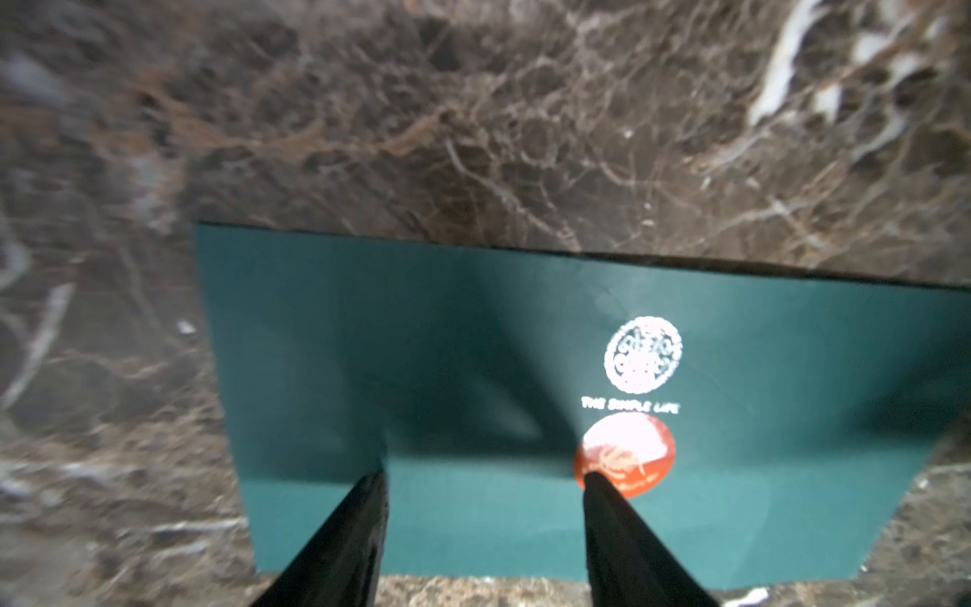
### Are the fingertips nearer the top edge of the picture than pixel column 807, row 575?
Yes.

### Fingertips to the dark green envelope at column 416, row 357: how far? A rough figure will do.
I estimate 0.04 m.

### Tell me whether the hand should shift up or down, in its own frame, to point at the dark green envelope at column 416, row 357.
Shift up.

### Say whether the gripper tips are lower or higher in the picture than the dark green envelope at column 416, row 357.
The gripper tips are lower in the picture.

